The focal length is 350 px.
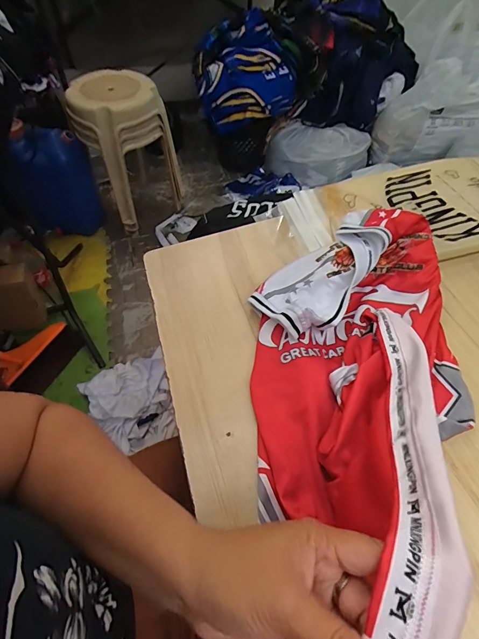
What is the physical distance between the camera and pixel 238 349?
497mm

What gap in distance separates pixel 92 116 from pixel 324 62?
3.289 feet

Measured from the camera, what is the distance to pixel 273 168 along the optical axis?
1.785 metres

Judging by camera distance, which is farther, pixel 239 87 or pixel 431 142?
pixel 431 142

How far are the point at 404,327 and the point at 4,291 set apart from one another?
1.047 metres

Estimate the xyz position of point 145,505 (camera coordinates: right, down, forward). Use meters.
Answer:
(-0.065, 0.128, 0.243)

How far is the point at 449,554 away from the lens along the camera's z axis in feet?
0.613

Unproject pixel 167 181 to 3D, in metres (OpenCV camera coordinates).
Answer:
(-0.355, -0.680, 1.738)

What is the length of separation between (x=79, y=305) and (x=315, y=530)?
1.331 meters

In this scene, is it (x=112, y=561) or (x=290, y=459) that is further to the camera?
(x=290, y=459)

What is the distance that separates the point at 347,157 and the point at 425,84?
395 millimetres

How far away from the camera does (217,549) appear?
200 mm

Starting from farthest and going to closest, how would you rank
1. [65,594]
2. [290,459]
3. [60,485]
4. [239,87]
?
[239,87]
[290,459]
[60,485]
[65,594]

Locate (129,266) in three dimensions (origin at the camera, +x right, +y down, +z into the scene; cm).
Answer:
(-45.0, -21.4, 143.7)

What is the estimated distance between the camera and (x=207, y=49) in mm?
1411

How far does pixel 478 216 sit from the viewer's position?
567 millimetres

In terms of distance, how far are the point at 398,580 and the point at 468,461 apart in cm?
27.5

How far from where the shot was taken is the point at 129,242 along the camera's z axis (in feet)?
5.136

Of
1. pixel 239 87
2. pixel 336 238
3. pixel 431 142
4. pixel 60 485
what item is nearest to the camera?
pixel 60 485

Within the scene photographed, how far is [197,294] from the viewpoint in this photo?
57.4 centimetres

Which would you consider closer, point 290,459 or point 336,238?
point 290,459

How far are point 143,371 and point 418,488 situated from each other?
38.73 inches

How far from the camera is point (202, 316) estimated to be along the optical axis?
0.545m
